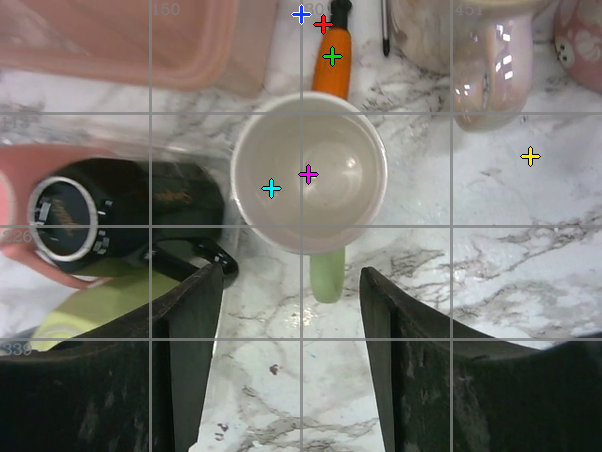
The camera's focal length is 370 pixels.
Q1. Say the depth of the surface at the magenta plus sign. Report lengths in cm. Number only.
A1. 28

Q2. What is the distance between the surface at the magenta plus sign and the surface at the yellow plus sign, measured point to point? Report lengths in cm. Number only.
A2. 16

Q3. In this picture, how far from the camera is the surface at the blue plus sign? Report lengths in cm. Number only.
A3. 27

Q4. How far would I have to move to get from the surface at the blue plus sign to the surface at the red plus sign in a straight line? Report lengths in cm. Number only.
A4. 2

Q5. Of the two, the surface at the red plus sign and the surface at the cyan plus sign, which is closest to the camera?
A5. surface at the cyan plus sign

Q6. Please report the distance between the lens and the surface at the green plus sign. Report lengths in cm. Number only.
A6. 25

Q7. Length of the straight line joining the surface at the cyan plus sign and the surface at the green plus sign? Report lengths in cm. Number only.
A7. 10

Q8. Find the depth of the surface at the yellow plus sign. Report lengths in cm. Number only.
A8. 26

